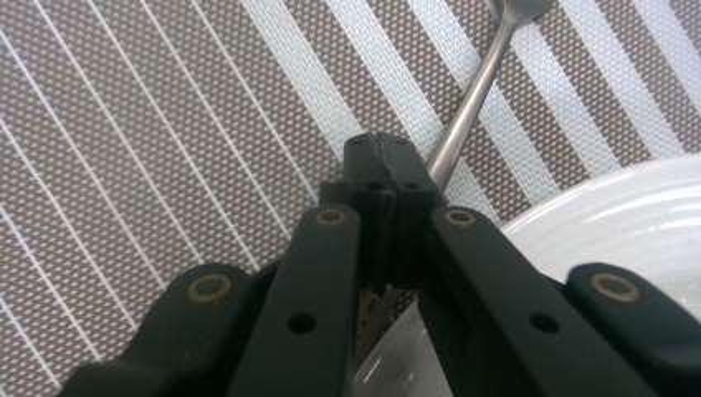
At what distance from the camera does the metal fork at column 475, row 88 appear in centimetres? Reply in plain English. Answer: About 11.6 cm.
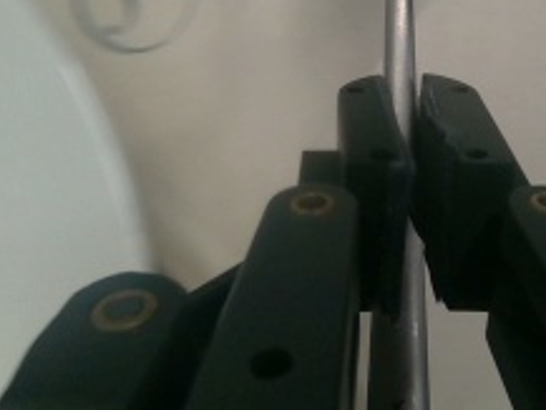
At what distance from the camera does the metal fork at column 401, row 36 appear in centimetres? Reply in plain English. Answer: About 10.5 cm.
